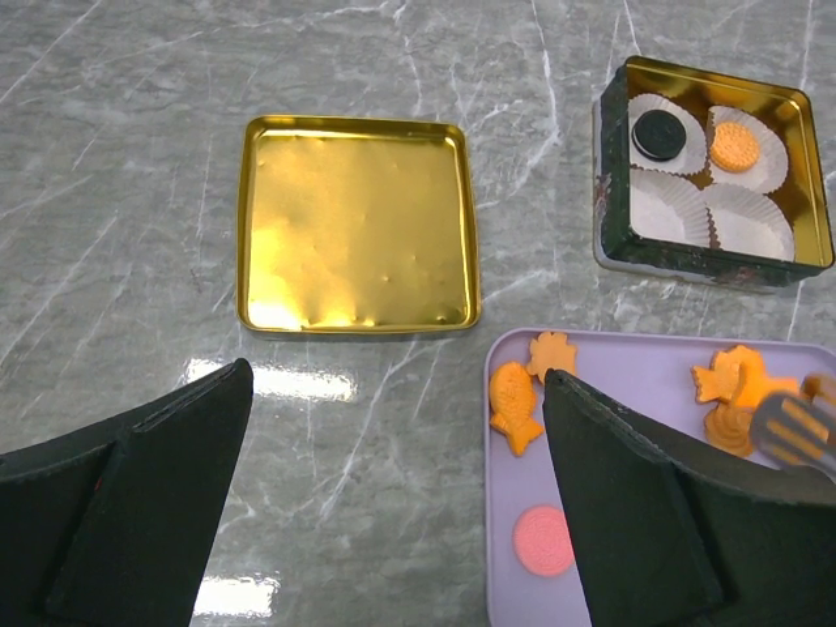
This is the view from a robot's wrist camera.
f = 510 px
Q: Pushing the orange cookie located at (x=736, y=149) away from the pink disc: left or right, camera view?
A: Right
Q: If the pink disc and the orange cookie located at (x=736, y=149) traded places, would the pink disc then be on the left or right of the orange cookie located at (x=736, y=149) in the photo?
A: Right
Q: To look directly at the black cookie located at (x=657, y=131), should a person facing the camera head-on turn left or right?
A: Left
